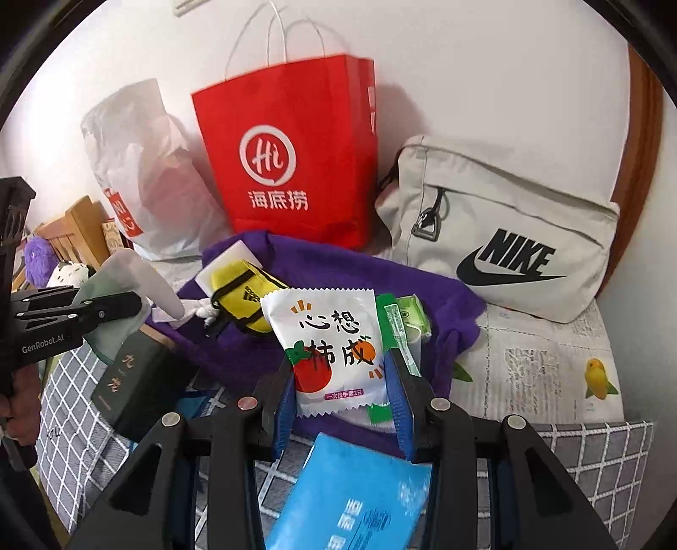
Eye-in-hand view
Q1. Would you say the surface at (203,192) is behind the surface at (313,166), depth-wise, from the camera's view? Return JSON.
A1. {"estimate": true}

Q2. What's the depth of the surface at (334,104) in this frame (cm)? Return JSON.
A2. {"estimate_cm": 22.7}

Q3. Looking at this photo, is the surface at (177,169) or the surface at (404,479) farther from where the picture was taken? Return JSON.
A3. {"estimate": "surface at (177,169)"}

Q4. Can you tell how far the surface at (540,371) is from the camera (cm)? Return JSON.
A4. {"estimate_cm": 22.4}

